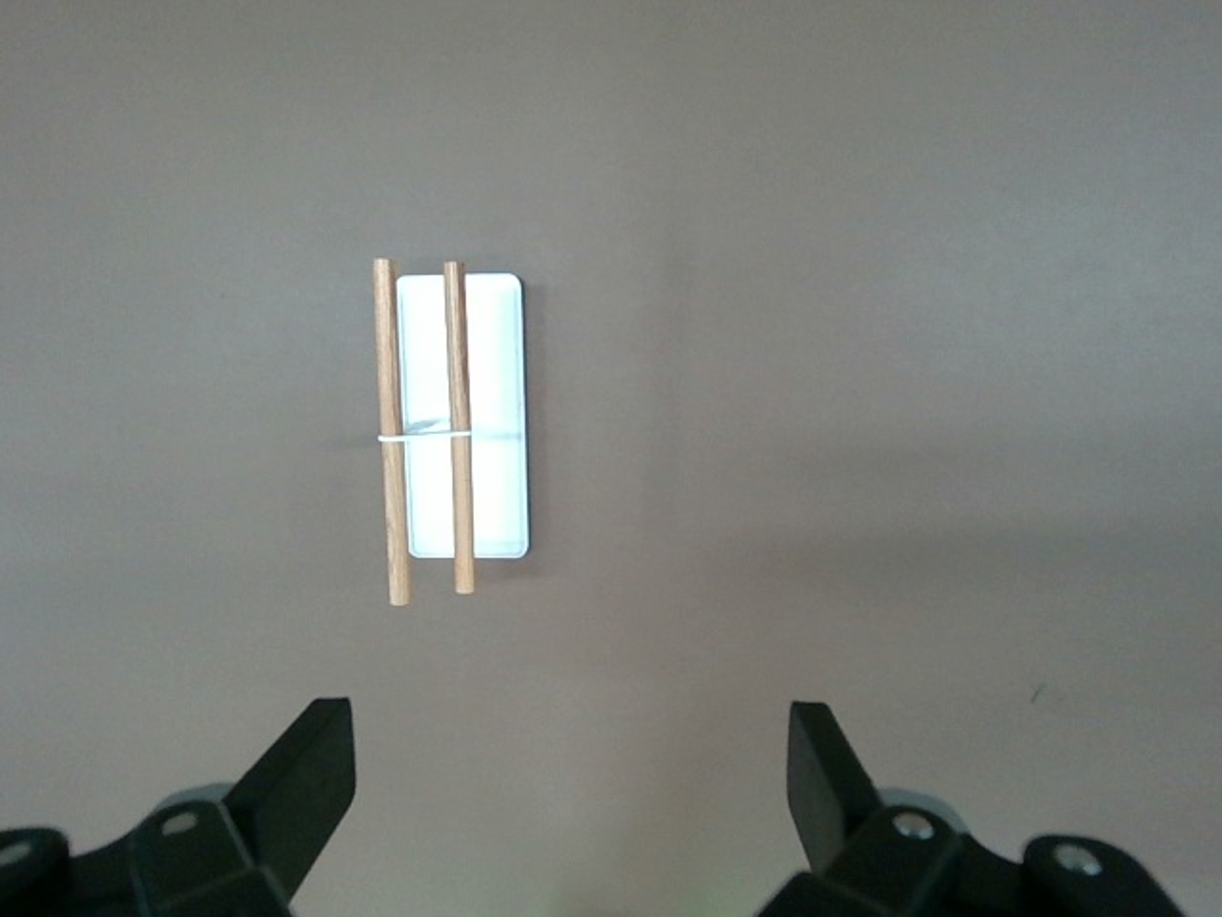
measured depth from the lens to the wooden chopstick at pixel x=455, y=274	20.8 in
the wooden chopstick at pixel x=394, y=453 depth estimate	21.1 in
